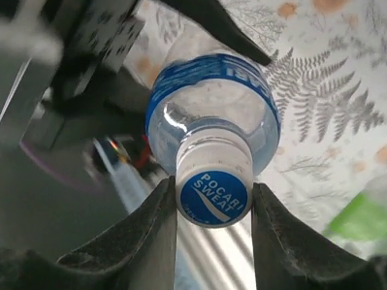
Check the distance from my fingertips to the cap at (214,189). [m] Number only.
0.018

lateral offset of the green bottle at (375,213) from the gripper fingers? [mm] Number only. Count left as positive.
-126

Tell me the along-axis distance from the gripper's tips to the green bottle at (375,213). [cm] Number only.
7.2

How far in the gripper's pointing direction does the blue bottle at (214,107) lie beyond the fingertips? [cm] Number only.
3.7

